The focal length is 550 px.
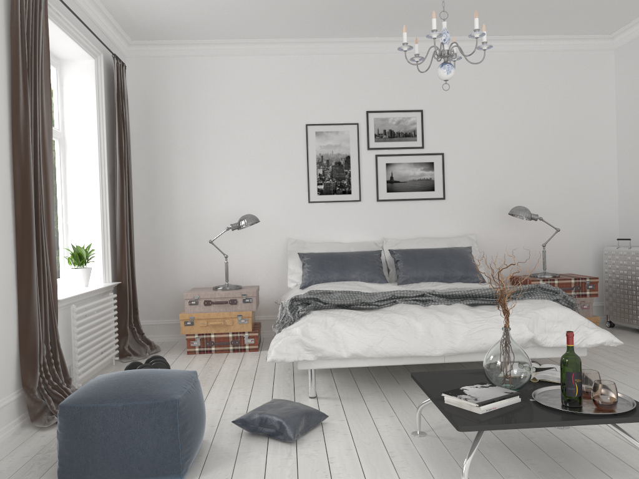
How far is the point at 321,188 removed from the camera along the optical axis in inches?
225

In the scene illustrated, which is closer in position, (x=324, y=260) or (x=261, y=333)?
(x=324, y=260)

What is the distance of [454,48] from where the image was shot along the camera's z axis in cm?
362

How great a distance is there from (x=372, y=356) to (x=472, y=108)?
3434 millimetres

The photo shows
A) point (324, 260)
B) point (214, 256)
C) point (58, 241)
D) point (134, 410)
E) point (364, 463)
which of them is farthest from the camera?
point (214, 256)

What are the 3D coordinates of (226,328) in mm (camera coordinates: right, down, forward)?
(-838, 799, 4972)

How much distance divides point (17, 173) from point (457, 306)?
2.83 metres

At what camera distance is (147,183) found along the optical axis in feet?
18.4

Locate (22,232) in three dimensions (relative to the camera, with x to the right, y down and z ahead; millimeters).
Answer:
(-1718, -41, 3197)

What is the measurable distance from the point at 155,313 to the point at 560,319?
3.85 m

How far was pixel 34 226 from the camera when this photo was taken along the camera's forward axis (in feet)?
10.9

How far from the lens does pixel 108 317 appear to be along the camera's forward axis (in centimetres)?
445

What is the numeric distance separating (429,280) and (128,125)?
3182 mm

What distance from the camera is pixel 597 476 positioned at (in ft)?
7.59

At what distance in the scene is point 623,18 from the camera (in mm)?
5339

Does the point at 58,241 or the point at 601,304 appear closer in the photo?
the point at 58,241

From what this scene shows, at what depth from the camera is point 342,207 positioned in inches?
226

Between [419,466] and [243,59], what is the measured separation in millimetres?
4452

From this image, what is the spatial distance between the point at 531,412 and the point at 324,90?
4234 millimetres

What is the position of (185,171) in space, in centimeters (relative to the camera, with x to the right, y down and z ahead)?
(-136, -69, 564)

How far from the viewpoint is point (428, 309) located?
3.75 m

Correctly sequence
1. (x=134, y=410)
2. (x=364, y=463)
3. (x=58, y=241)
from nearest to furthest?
(x=134, y=410) → (x=364, y=463) → (x=58, y=241)
